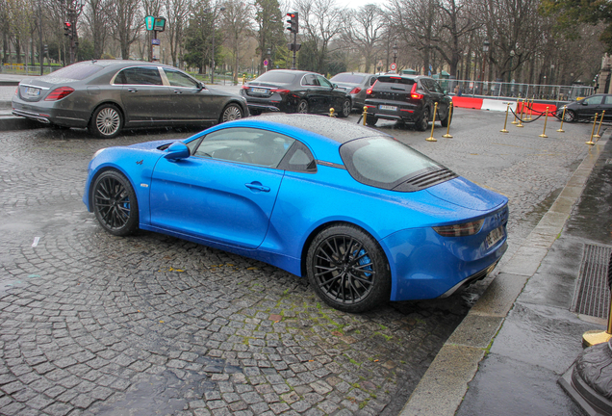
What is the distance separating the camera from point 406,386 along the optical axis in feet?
9.85

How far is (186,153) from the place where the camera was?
4.61 metres

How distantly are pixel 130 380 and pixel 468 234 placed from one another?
239cm

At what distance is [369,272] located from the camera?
11.9 feet

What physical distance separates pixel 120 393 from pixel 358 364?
55.2 inches

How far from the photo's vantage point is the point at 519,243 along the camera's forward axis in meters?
5.79

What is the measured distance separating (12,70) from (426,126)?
45057mm

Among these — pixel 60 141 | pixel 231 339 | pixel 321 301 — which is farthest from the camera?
pixel 60 141

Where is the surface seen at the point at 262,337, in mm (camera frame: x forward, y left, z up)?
(3369, 293, -867)

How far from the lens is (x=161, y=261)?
456cm

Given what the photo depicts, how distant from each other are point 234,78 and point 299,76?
43613 millimetres

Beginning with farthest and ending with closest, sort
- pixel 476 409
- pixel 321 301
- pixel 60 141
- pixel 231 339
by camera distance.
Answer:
pixel 60 141 > pixel 321 301 > pixel 231 339 > pixel 476 409

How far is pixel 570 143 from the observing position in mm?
16797

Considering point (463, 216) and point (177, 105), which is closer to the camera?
point (463, 216)

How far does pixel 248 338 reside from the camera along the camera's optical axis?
3342mm

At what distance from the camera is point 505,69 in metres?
47.6

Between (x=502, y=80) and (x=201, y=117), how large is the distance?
4226 centimetres

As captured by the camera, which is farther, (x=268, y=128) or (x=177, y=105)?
(x=177, y=105)

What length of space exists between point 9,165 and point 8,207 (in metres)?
2.58

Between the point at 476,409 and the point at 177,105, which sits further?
the point at 177,105

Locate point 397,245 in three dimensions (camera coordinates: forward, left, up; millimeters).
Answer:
(3492, -638, -257)

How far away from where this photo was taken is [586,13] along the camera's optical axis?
75.6ft

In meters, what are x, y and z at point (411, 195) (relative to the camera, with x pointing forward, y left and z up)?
(3.70, -0.77, 0.09)
